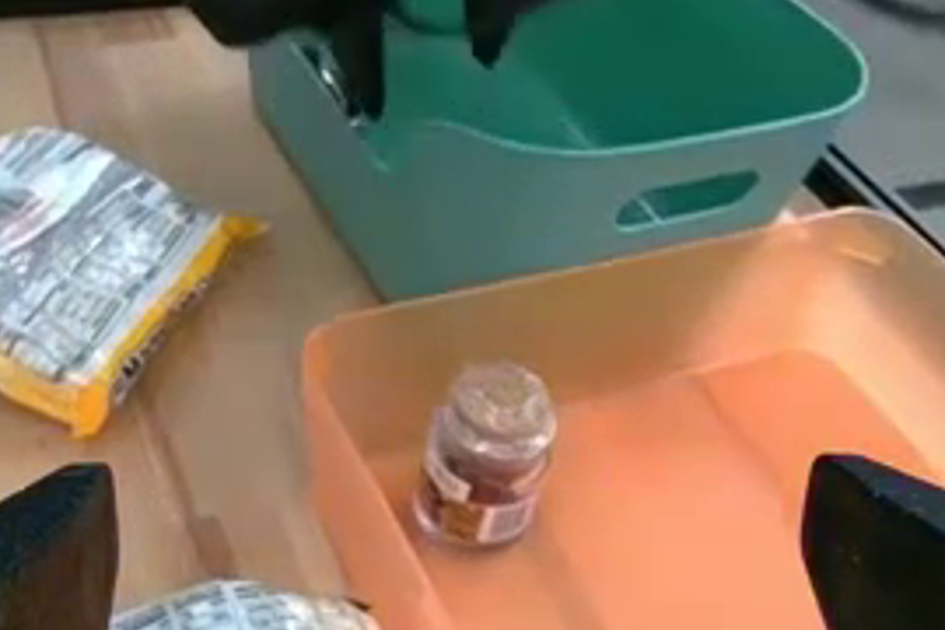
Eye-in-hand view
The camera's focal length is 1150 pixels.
[INFO] the small jar length: 0.062 metres
[INFO] the small jar aperture needed: 0.038 metres
[INFO] nearer to lens (the packet near (33, 264) / the small jar): The small jar
[INFO] distance from the small jar near (495, 428) to the packet near (33, 264): 0.179 metres
